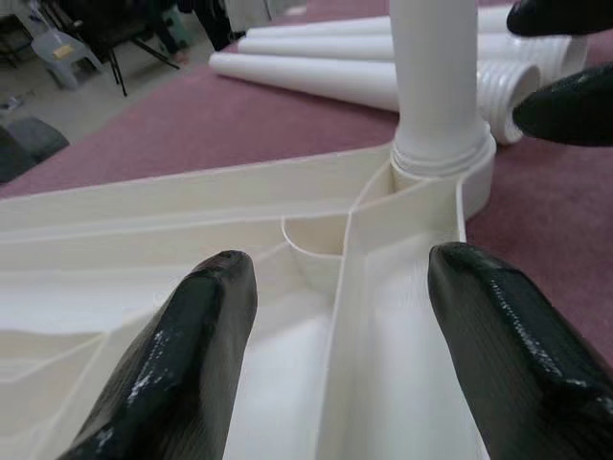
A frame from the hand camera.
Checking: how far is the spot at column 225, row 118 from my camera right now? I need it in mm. The camera is 411mm from the spot at column 225, row 118.
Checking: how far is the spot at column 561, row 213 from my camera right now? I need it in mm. The camera is 179mm from the spot at column 561, row 213.
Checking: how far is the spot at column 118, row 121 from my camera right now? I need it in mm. The camera is 529mm from the spot at column 118, row 121.
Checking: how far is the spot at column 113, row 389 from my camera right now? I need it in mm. The camera is 60mm from the spot at column 113, row 389.
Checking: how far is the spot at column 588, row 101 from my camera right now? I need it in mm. The camera is 128mm from the spot at column 588, row 101.
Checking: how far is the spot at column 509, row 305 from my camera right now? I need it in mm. The camera is 65mm from the spot at column 509, row 305.
